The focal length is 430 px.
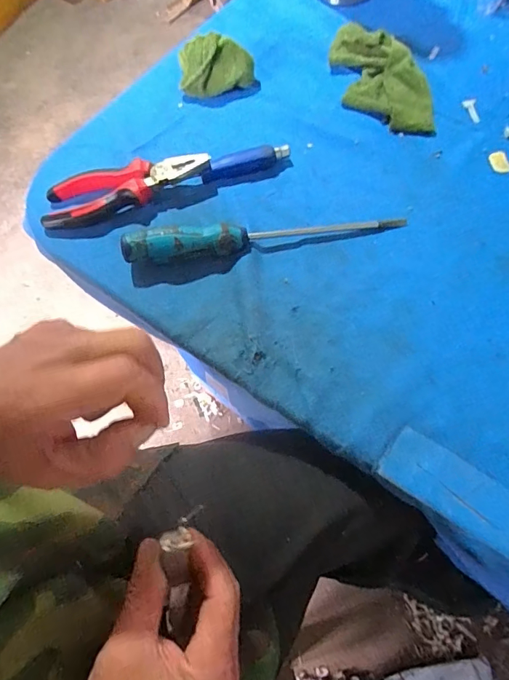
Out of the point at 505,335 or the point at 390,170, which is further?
the point at 390,170

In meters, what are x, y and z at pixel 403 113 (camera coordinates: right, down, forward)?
(0.153, -0.231, 0.440)

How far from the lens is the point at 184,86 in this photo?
47.4 cm

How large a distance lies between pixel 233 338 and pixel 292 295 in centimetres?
6.5

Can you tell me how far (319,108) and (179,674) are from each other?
19.78 inches

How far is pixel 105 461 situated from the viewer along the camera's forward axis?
8.97 inches

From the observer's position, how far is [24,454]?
8.32 inches

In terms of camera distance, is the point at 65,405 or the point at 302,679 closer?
the point at 65,405

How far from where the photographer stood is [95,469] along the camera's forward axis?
0.745 feet

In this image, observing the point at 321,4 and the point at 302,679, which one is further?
the point at 302,679

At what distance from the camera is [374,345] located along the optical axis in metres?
0.348

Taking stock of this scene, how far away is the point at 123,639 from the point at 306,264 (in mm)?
302

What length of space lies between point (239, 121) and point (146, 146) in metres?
0.102

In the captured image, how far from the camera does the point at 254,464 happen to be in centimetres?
36.2

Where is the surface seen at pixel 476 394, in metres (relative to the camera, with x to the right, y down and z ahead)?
(0.168, 0.041, 0.326)

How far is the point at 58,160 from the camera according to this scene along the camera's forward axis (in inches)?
17.61

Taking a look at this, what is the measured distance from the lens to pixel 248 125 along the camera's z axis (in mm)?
457

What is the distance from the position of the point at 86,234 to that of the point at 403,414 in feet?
1.067

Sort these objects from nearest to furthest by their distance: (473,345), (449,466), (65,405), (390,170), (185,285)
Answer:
1. (65,405)
2. (449,466)
3. (473,345)
4. (185,285)
5. (390,170)

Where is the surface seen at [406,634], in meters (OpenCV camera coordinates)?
(0.278, 0.539, 0.791)

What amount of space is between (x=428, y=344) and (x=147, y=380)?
9.13 inches

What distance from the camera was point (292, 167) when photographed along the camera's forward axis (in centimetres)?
43.1

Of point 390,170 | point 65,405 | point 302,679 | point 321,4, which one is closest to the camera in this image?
point 65,405
